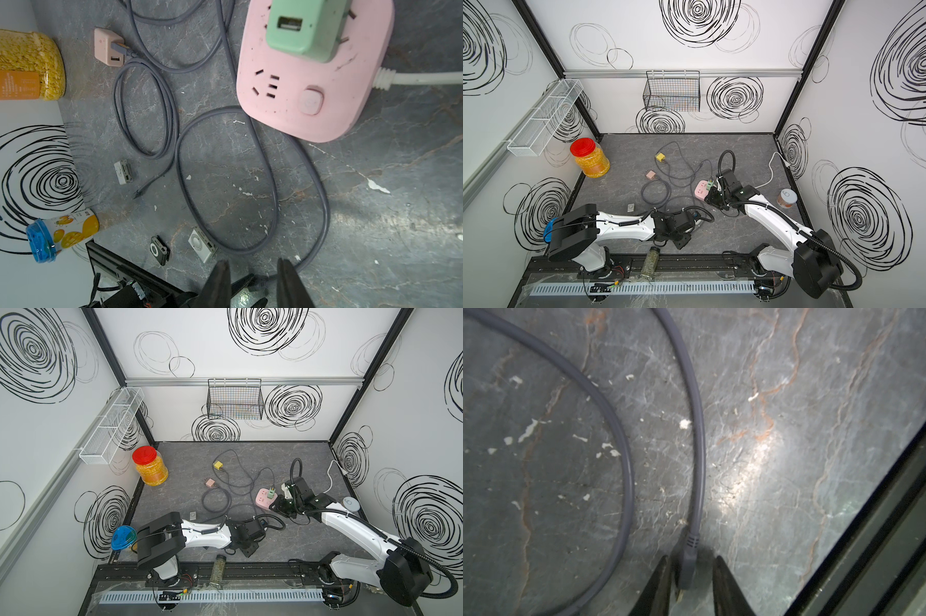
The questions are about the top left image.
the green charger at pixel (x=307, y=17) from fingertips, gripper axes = 2.3 centimeters right, then 9.5 centimeters up, then 4.5 centimeters forward
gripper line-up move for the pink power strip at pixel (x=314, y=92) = 3.8 centimeters right, then 5.7 centimeters up
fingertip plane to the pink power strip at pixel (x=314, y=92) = 7.8 centimeters
